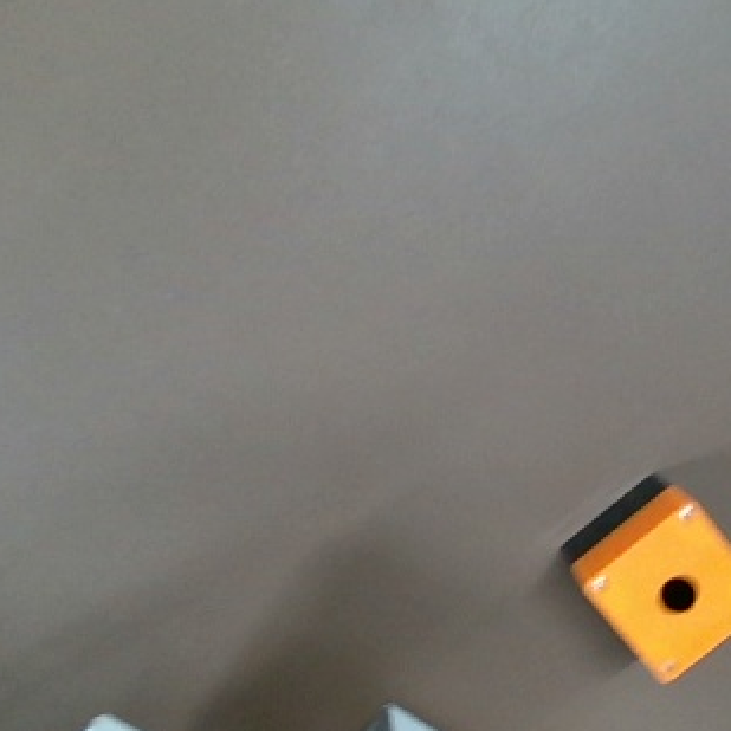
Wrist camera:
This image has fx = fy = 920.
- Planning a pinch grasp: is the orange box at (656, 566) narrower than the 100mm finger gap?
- yes
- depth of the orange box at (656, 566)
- The depth is 0.480m.
